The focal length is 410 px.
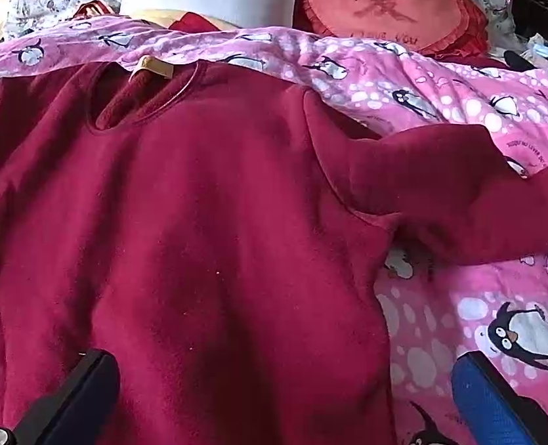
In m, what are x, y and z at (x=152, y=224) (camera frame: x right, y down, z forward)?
(-0.074, 0.001, 0.239)

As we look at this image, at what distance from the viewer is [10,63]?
0.392 meters

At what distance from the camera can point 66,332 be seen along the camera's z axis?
199mm

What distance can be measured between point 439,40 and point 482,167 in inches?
21.11

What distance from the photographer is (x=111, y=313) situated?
0.685 ft

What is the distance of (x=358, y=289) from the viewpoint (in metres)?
0.202

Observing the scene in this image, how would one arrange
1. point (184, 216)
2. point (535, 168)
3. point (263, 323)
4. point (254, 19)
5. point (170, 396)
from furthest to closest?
point (254, 19)
point (535, 168)
point (184, 216)
point (263, 323)
point (170, 396)

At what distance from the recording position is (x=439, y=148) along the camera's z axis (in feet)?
0.876

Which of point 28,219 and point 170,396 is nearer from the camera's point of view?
point 170,396

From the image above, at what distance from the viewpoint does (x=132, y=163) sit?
10.76 inches

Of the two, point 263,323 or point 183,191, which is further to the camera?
point 183,191

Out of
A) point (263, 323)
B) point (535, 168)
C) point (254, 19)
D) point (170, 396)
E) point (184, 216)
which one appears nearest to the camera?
point (170, 396)

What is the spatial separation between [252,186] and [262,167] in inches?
0.60

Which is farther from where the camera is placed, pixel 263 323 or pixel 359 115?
pixel 359 115

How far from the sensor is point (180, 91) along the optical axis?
31.8 cm

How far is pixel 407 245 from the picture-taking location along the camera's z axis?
10.23 inches

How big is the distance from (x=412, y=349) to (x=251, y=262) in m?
0.105

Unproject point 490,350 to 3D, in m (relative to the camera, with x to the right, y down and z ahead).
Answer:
(0.128, 0.075, 0.205)

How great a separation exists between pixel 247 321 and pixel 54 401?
0.132 m

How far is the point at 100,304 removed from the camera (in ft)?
0.703

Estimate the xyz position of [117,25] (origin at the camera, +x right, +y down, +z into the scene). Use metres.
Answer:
(-0.233, -0.292, 0.514)

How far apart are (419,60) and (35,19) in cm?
95.7

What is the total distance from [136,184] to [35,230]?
8.0 cm
